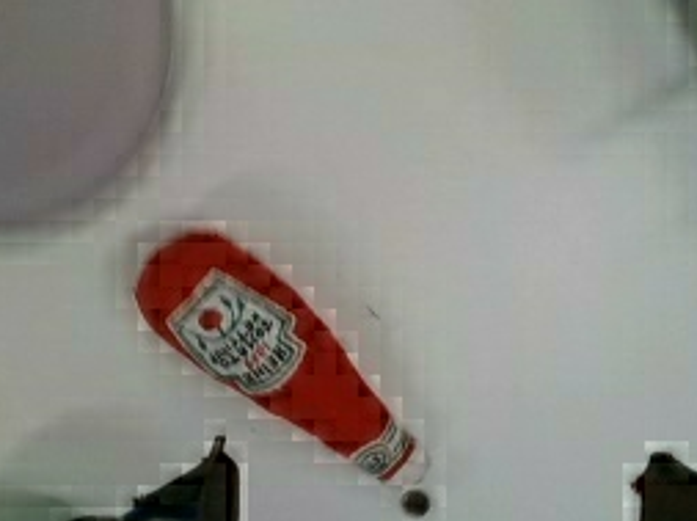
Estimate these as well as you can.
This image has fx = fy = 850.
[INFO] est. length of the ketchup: 19.0 centimetres
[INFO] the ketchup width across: 5.5 centimetres
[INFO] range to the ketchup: 43.9 centimetres
